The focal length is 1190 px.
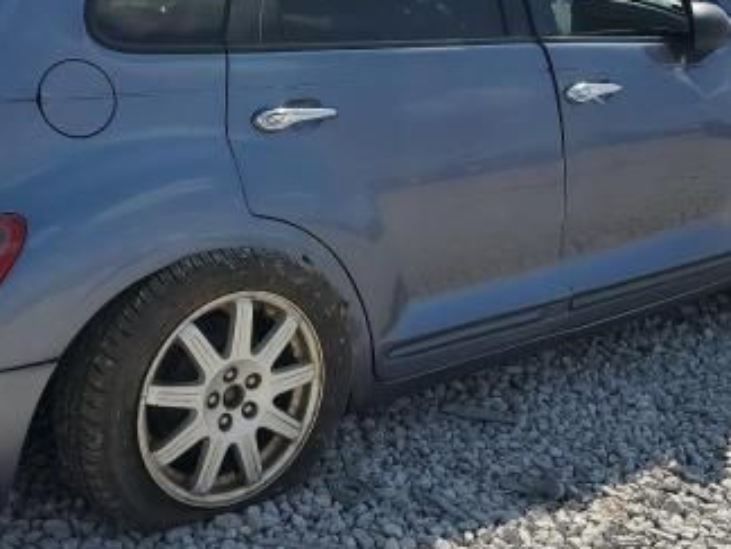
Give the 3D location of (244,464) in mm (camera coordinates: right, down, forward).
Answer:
(-302, 471, 2990)

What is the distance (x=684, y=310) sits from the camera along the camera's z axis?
15.3 ft

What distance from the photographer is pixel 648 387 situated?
3.99 m

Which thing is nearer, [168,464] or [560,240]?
[168,464]

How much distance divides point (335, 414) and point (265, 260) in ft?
1.69

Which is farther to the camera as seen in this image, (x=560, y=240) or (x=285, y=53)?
(x=560, y=240)

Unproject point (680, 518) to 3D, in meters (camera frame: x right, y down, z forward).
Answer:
(0.82, 0.64, 3.22)

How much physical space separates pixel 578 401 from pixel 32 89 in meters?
2.09

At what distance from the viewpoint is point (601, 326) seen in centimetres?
381

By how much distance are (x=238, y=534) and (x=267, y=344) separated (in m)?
0.48

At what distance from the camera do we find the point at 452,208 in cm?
322

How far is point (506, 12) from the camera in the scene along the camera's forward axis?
3.41 meters

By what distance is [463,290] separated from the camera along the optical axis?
3.36 metres

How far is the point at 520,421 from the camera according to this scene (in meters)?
3.70

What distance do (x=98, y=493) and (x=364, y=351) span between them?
0.80m

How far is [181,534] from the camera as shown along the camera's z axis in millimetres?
2942

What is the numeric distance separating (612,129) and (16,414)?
76.9 inches

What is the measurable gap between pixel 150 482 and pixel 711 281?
86.1 inches

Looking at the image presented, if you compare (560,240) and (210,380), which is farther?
(560,240)

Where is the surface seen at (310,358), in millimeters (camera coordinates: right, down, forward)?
(-141, 209, 3018)

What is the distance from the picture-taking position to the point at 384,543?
9.85ft
